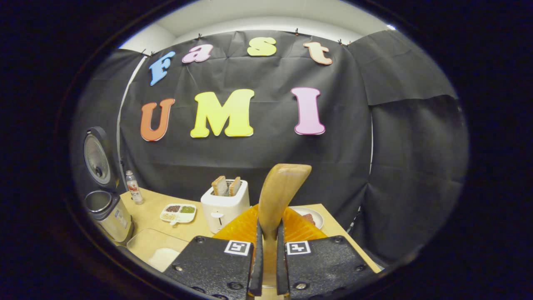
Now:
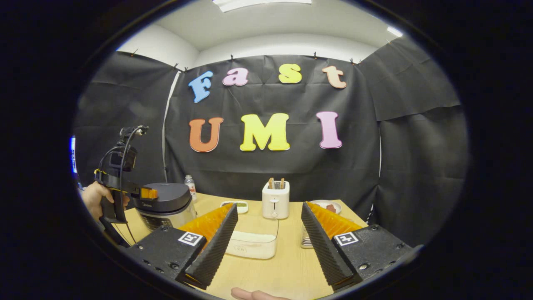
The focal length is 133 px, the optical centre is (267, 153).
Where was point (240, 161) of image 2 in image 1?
[192, 151]
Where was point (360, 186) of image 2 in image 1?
[347, 184]
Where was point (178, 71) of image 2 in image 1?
[144, 56]
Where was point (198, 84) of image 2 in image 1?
[158, 65]
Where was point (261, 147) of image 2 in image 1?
[216, 133]
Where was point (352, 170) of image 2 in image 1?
[337, 165]
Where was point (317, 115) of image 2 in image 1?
[293, 91]
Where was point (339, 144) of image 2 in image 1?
[320, 129]
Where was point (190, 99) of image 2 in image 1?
[147, 82]
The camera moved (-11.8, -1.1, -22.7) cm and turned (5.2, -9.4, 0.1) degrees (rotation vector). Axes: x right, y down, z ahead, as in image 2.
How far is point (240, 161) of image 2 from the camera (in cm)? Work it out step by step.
Match in image 1: (192, 151)
Lens distortion: too large to triangulate
Depth by eye ≈ 94.9 cm
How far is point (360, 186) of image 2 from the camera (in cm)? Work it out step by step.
Match in image 1: (347, 184)
Lens distortion: too large to triangulate
Depth by eye ≈ 80.1 cm
